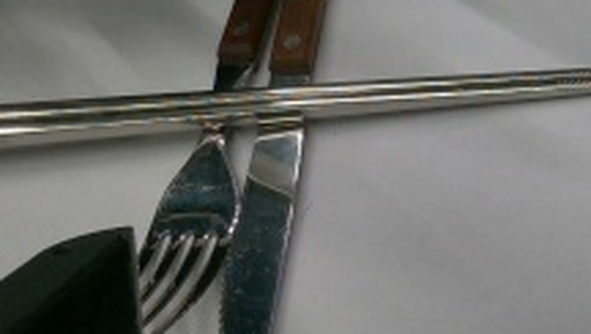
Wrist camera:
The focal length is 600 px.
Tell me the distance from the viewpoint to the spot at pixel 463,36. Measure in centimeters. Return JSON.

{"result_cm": 19.6}

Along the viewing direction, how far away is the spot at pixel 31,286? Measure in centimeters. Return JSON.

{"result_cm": 7.2}

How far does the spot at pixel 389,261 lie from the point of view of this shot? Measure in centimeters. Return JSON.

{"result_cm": 14.6}

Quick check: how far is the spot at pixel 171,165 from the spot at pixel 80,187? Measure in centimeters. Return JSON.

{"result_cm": 2.7}

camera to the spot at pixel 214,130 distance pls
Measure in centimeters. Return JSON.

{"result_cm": 18.1}

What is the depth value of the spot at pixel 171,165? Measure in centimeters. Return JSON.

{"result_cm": 18.2}

